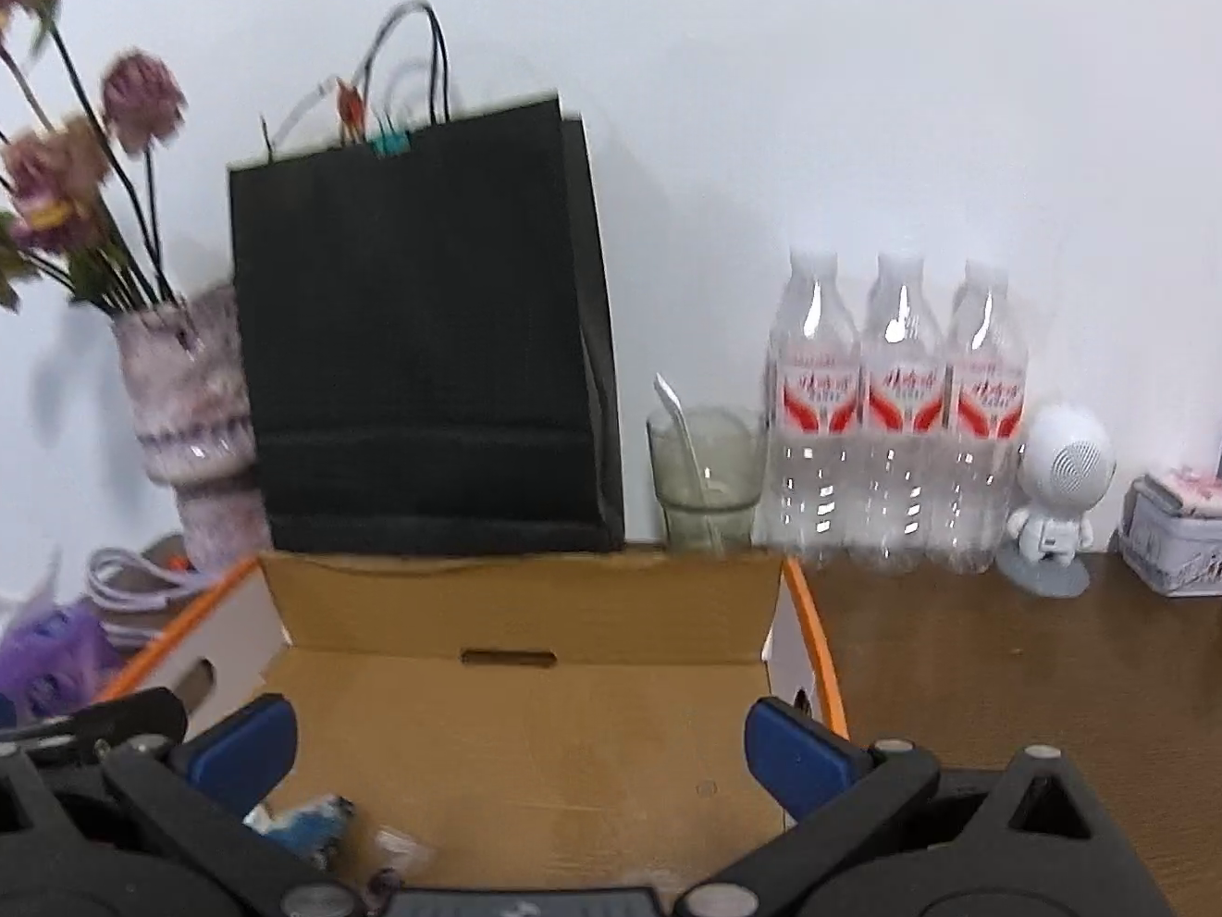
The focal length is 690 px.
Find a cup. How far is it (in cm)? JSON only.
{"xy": [707, 503], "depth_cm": 46.5}
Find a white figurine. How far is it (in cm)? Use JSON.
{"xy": [1067, 466], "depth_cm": 36.0}
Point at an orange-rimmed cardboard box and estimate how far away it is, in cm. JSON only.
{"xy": [537, 717], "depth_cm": 36.3}
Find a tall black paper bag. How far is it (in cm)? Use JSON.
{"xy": [425, 291], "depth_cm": 40.2}
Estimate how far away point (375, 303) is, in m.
0.415
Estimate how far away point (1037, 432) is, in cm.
37.8
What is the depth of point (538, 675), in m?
0.395
